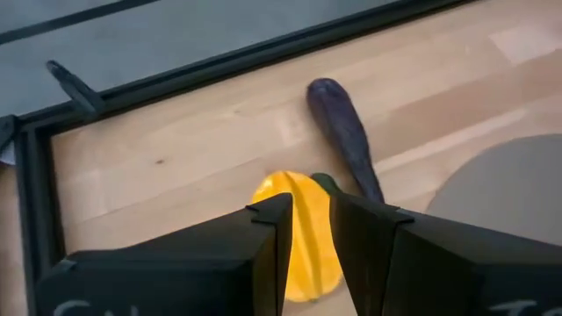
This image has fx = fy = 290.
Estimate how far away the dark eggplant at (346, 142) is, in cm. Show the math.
Physical size ≈ 3.2 cm
Endpoints: (335, 147), (366, 133)
Size in the image = √((366 - 335)² + (147 - 133)²) = 34 px
Depth = focal length · physical size / size in the image = 290 · 3.2 / 34 = 27.3 cm
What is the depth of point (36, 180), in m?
0.24
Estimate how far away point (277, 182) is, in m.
0.24
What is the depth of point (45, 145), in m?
0.26
